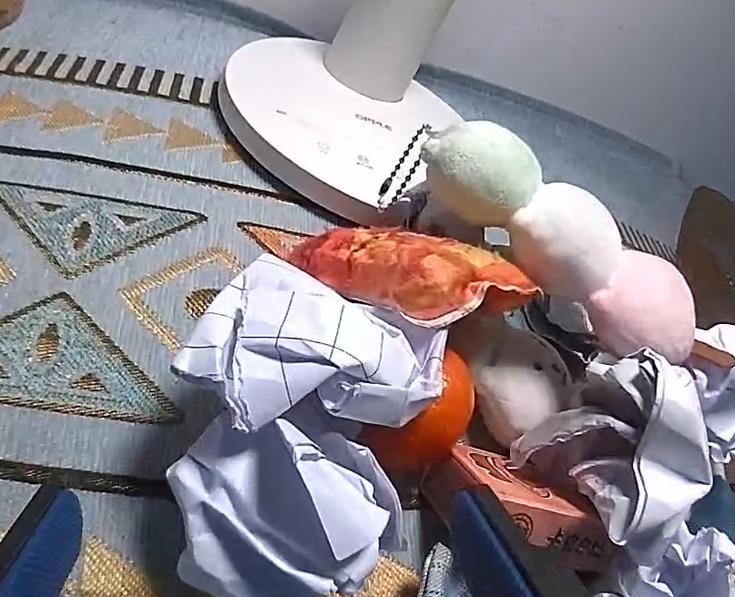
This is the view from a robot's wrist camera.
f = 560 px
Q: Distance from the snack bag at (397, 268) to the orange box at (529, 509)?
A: 77 mm
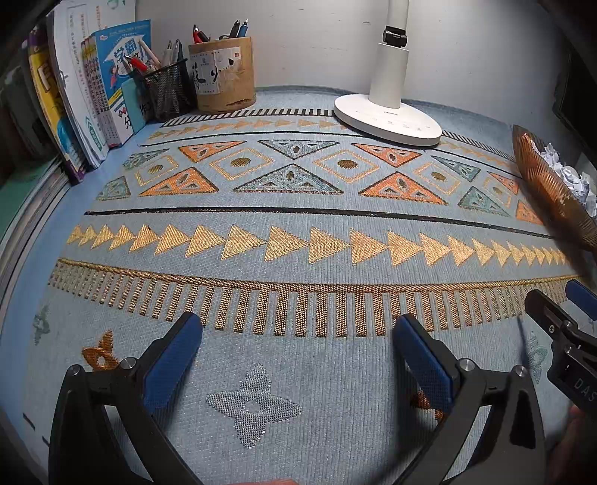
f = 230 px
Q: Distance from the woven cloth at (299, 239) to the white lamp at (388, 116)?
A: 233 mm
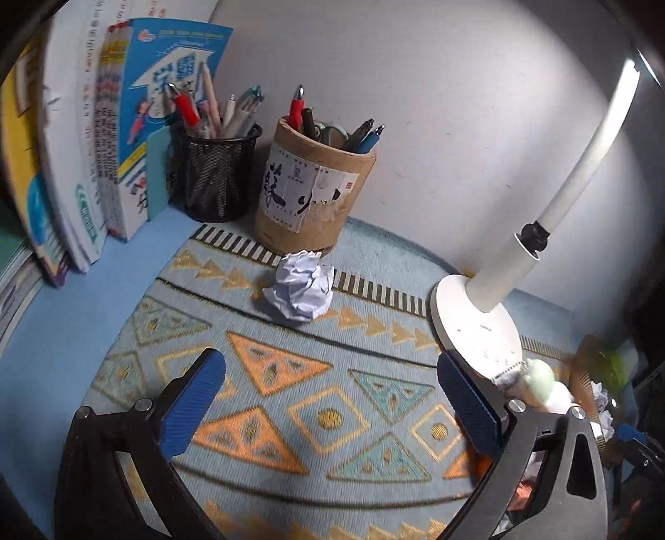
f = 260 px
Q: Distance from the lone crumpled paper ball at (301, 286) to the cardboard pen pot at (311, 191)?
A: 81 mm
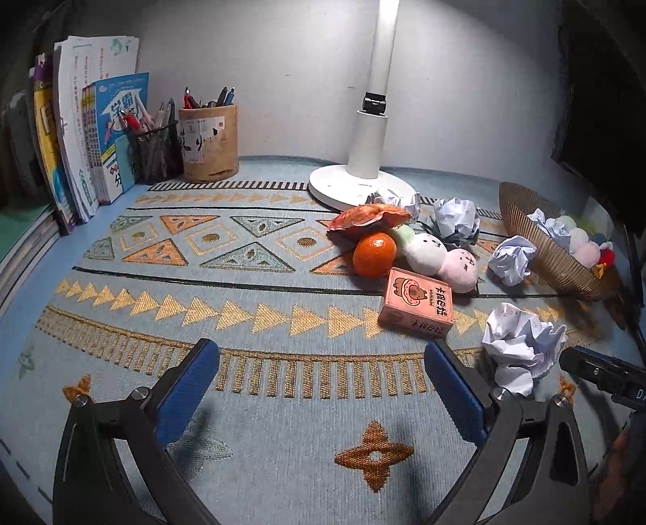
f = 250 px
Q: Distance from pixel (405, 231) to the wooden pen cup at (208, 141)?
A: 297 mm
